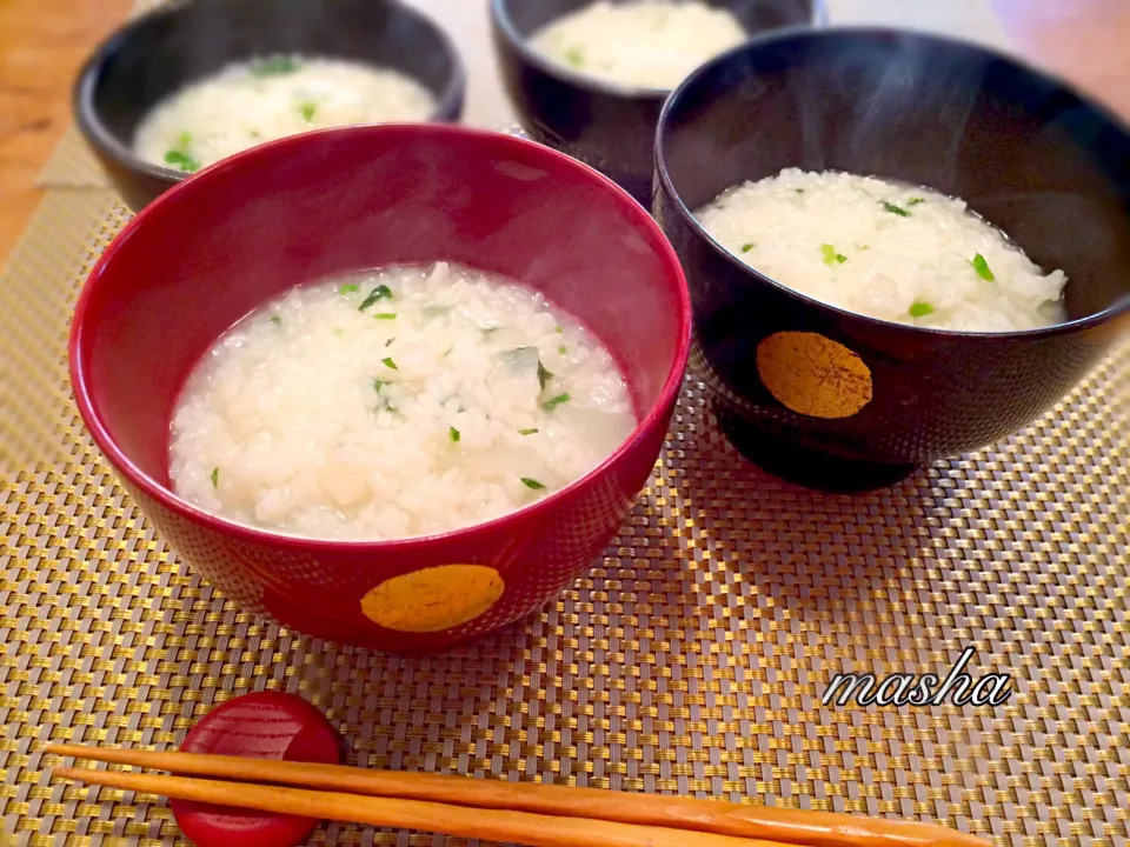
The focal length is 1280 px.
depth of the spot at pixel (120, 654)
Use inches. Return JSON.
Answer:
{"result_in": 10.1}
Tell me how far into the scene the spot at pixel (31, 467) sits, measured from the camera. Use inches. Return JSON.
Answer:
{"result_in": 11.4}
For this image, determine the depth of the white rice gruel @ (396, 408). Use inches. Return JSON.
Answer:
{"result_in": 10.3}
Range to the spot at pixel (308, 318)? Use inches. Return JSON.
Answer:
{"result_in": 11.4}
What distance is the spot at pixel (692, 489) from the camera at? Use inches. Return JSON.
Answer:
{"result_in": 11.5}
